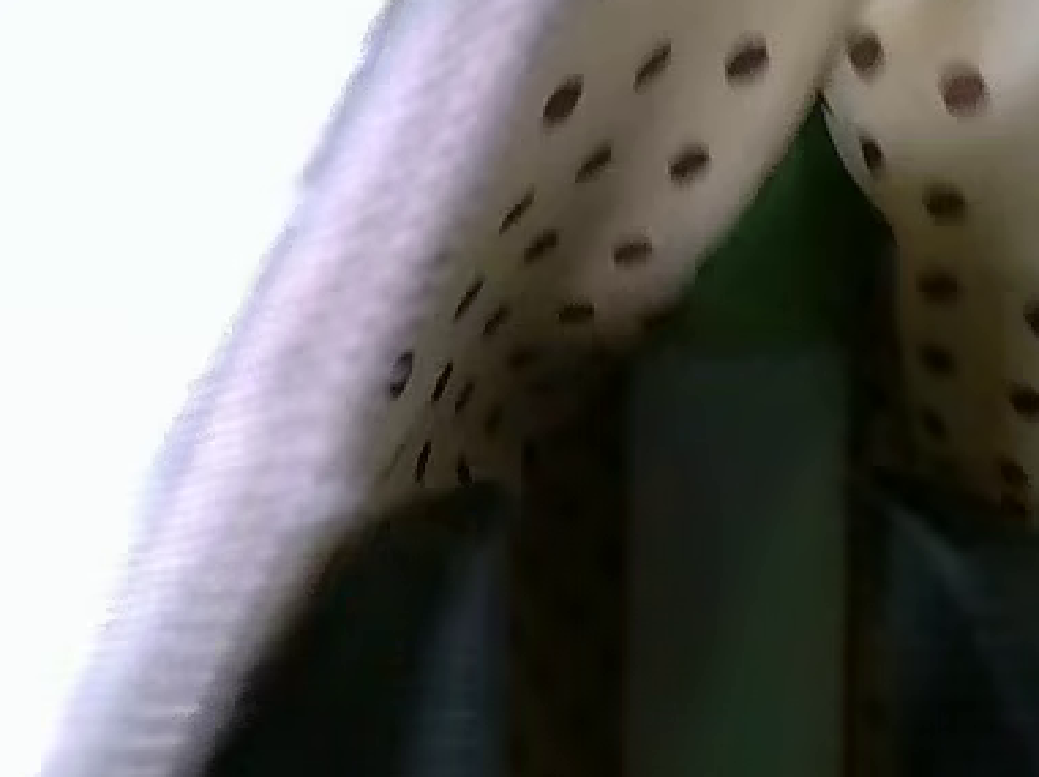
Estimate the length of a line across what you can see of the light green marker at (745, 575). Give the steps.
Physical size ≈ 2.0 cm
Opposite edges: (628, 570), (846, 581)
Size in the image = √((846 − 628)² + (581 − 570)²) = 218 px
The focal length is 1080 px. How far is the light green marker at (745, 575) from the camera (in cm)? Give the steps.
Depth = focal length × physical size ÷ size in the image = 1080 × 2.0 ÷ 218 = 9.9 cm
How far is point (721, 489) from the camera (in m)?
0.101
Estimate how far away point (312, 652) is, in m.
0.062
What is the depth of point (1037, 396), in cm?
9.3
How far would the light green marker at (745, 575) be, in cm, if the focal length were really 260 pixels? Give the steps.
Depth = focal length × physical size ÷ size in the image = 260 × 2.0 ÷ 218 = 2.4 cm
